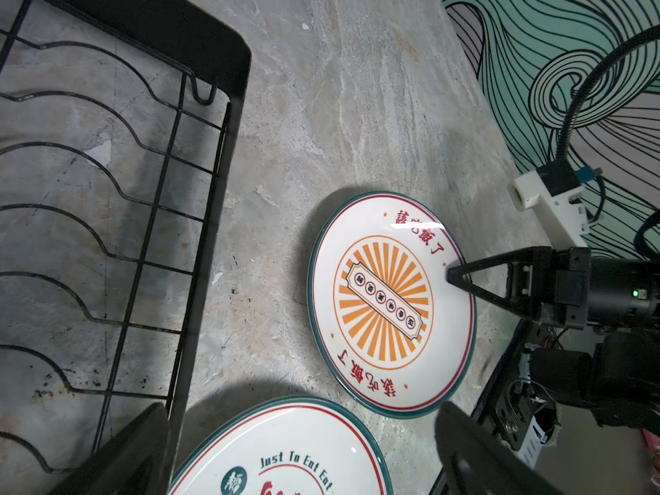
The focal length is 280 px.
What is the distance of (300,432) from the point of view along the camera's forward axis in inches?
8.30

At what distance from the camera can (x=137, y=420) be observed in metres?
0.073

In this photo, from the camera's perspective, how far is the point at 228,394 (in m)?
0.197

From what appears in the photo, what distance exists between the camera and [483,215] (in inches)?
17.18

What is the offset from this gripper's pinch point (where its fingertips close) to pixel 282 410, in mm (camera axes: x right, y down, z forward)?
(-26, 60, 106)

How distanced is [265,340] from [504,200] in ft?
1.444

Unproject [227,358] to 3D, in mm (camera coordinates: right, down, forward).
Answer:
(-78, 79, 200)

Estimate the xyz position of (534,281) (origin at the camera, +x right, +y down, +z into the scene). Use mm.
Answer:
(193, 31, 287)

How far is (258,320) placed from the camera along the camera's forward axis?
0.718ft

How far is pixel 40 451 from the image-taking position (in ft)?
0.434

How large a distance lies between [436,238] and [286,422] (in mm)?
241

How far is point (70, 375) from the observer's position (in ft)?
0.469

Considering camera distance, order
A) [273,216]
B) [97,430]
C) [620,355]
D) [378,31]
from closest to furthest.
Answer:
[97,430] → [273,216] → [620,355] → [378,31]

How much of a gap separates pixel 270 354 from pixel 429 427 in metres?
0.199

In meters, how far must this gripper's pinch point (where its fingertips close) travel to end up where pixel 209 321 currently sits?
0.131

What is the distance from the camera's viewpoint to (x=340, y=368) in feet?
0.781

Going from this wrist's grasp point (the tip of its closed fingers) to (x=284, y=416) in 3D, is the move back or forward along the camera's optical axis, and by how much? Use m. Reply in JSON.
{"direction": "forward", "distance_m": 0.107}

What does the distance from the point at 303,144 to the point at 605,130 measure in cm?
52.2

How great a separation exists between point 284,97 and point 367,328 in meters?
0.227

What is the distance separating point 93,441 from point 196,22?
0.791ft

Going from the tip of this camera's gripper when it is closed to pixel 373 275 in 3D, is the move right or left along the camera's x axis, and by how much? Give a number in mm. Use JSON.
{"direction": "right", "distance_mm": 52}

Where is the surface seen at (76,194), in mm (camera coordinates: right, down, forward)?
(-157, -31, 157)

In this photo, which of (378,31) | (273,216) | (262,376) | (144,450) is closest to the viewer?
(144,450)

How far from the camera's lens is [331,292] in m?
0.253

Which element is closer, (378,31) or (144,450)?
(144,450)

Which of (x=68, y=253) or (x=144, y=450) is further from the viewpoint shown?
(x=68, y=253)

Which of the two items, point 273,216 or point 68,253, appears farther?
point 273,216
